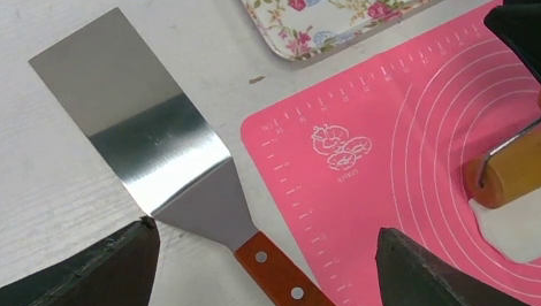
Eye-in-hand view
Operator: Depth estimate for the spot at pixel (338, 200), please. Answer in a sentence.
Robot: It's 360 millimeters away.
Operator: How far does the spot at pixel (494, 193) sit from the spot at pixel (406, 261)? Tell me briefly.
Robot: Close to 271 millimeters.
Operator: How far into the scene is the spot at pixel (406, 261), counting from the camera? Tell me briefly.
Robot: Looks like 113 millimeters.
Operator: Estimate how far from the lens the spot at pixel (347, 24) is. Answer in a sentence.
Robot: The camera is 387 millimeters from the spot at pixel (347, 24).
